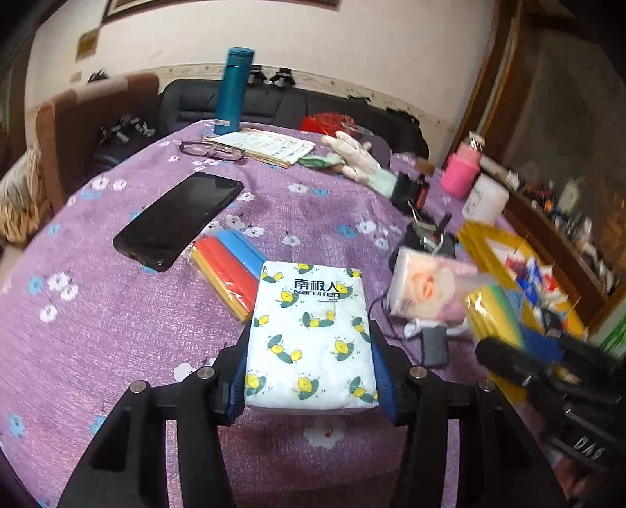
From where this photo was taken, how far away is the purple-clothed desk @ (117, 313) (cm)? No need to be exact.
The depth is 13 centimeters.

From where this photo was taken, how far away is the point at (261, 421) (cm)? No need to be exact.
The depth is 12 centimeters.

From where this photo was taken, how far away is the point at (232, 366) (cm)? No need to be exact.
The depth is 8 centimeters.

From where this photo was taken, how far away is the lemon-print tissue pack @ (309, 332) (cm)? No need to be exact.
The depth is 10 centimeters.

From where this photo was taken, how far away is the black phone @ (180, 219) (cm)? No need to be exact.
The depth is 21 centimeters.

